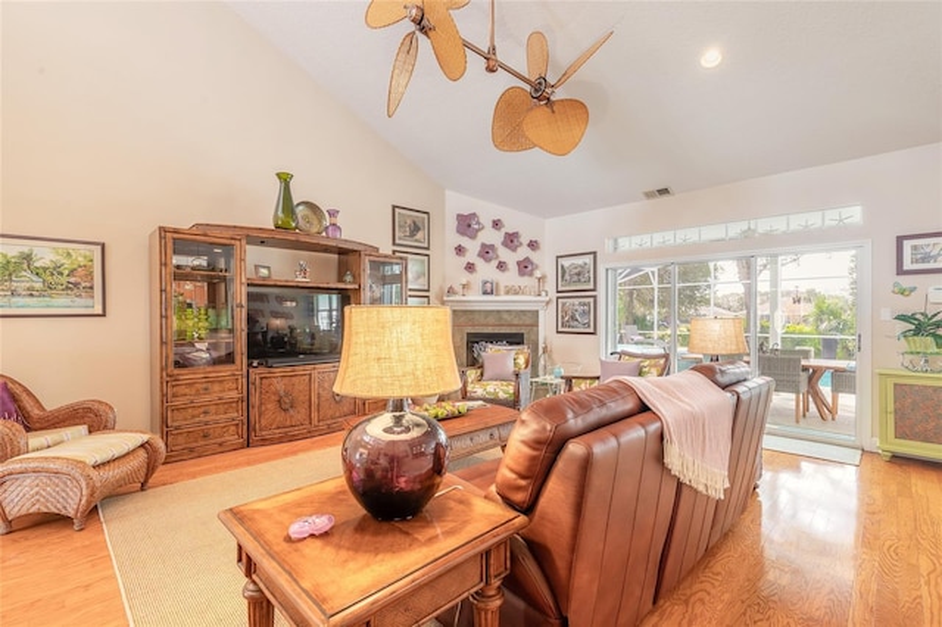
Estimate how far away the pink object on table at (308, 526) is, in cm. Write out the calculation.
Edge pixels: (287, 531), (335, 521)
True size: about 13.1 cm
Size in the image = sqrt((335 - 287)^2 + (531 - 521)^2) = 49 px
Focal length: about 420 px
Depth = focal length * true size / size in the image = 420 * 13.1 / 49 = 112.3 cm
